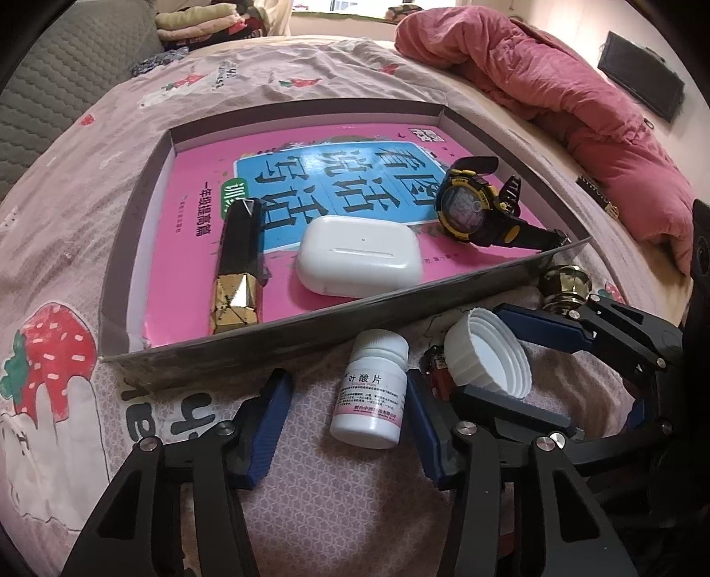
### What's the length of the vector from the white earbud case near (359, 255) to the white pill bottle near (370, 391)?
Just about 0.057m.

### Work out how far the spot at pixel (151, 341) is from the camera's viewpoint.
The depth is 0.105m.

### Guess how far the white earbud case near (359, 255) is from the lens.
0.119m, roughly.

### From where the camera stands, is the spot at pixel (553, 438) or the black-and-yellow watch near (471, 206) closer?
I'd say the spot at pixel (553, 438).

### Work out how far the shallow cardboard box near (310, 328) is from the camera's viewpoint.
Roughly 0.098m from the viewpoint.

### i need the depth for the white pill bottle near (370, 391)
That's 0.098m.

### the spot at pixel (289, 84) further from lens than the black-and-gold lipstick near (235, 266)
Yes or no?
yes

